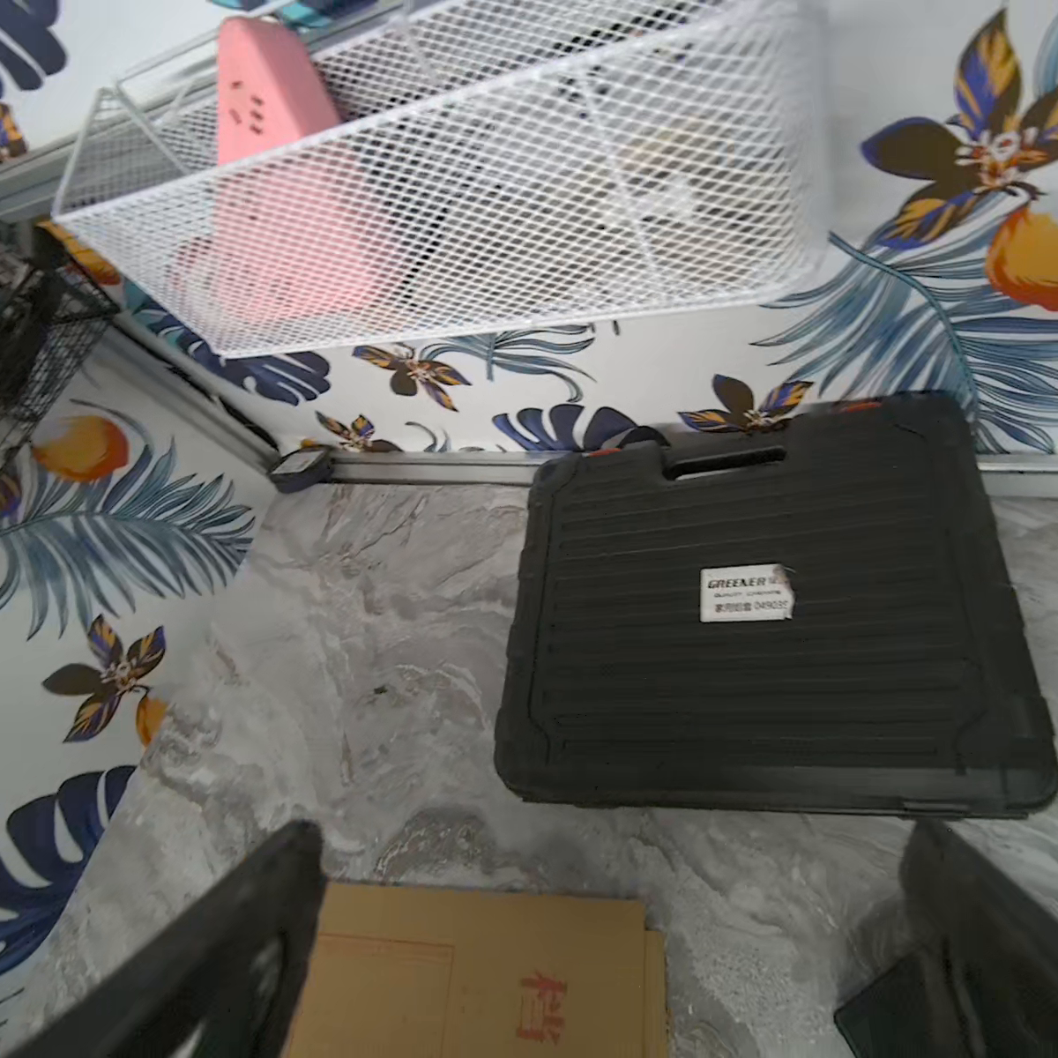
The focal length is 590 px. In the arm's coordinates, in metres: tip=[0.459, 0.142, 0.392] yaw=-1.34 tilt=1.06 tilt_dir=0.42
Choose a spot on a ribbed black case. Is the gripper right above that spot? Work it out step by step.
Ribbed black case: pixel (776, 622)
Going straight down, the gripper lands at: (797, 909)
Gap right in the image ≈ 0.015 m, ignoring height (the point only appears left of the landing spot because of the viewpoint)
Gap up in the image ≈ 0.163 m
Image right, in the arm's axes = (cos(yaw), sin(yaw)) = (cos(-1.34), sin(-1.34)) = (0.229, -0.973)
Image up, in the arm's axes = (-sin(yaw), cos(yaw)) = (0.973, 0.229)
Move = gap right * image right + gap up * image up = 0.015 * (0.229, -0.973) + 0.163 * (0.973, 0.229) = (0.162, 0.023) m
Target = tip + move = (0.459, 0.142) + (0.162, 0.023) = (0.621, 0.165) m
Distance to move = sqrt(0.162^2 + 0.023^2) = 0.164 m
Lined up (within 0.02 m)? 0.164 >= 0.02, so no
